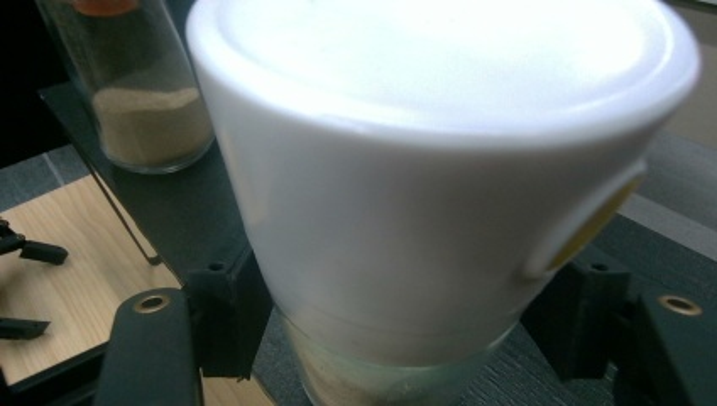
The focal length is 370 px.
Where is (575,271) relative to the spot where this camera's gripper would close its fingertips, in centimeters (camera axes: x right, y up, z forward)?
(3.3, -0.7, -4.2)

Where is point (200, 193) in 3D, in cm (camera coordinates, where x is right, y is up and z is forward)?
(-8.9, 0.5, 20.6)

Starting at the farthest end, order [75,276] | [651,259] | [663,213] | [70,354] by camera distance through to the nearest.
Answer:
[663,213] > [75,276] > [70,354] > [651,259]

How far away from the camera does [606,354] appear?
7.3 cm

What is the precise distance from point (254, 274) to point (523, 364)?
12.3 centimetres

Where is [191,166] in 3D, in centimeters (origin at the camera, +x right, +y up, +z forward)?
(-10.0, 2.2, 22.2)

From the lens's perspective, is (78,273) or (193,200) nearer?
(193,200)

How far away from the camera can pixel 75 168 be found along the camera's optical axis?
1.30m

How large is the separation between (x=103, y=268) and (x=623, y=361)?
489mm

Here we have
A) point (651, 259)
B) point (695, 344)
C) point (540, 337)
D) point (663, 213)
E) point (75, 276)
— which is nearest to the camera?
point (695, 344)

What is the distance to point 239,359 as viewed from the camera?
7.4cm

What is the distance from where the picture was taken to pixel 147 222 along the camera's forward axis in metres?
0.19

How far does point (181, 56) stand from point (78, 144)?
100 mm

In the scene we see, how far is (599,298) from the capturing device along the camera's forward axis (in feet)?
0.23

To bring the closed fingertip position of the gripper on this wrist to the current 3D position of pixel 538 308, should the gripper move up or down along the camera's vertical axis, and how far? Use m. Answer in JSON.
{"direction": "down", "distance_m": 0.017}

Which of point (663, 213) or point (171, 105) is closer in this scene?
point (171, 105)

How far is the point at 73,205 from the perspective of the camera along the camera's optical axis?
485mm

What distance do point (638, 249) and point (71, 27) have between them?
11.91 inches

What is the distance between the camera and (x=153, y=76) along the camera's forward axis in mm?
189

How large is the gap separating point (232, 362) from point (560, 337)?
6.8 centimetres

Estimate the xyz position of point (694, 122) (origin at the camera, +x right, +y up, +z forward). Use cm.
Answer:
(108.8, 26.0, 118.2)

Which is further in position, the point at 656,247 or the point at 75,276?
the point at 75,276

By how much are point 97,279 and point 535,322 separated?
0.47 m

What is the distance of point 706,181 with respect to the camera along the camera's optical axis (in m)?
1.59

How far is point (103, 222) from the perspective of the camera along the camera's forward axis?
0.47 m

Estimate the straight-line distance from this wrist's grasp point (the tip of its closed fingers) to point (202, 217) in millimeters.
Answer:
122

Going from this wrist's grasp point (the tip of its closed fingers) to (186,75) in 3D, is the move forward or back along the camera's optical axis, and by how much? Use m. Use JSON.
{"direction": "forward", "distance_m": 0.092}
